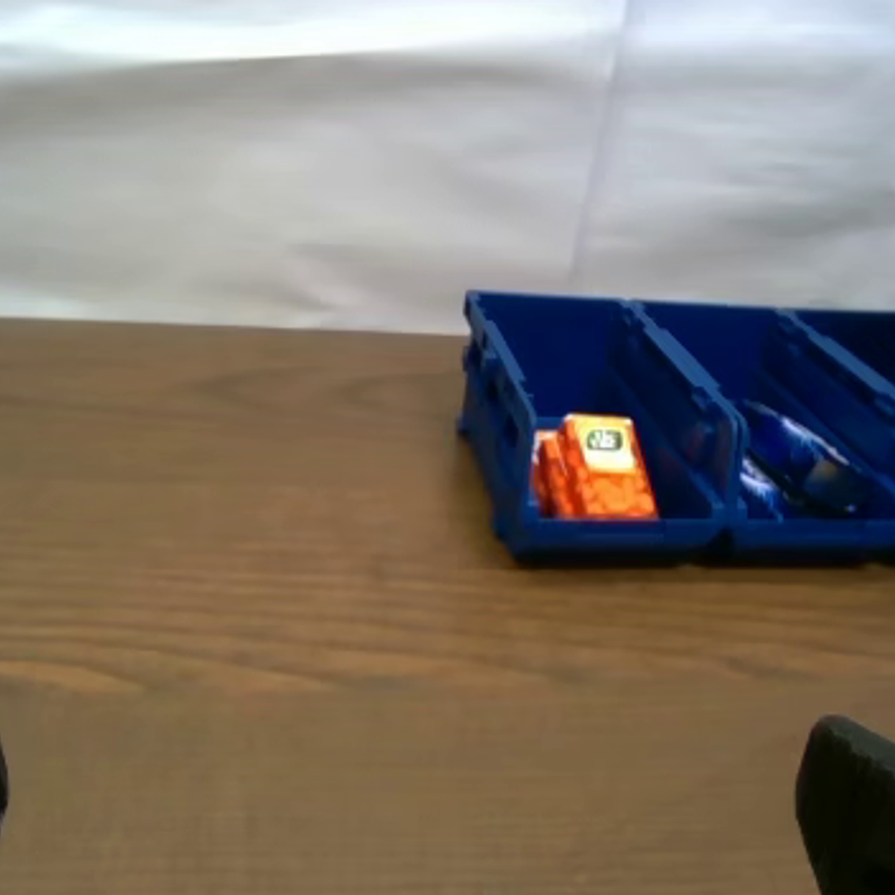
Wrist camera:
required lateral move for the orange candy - right
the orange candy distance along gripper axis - 11.4 inches
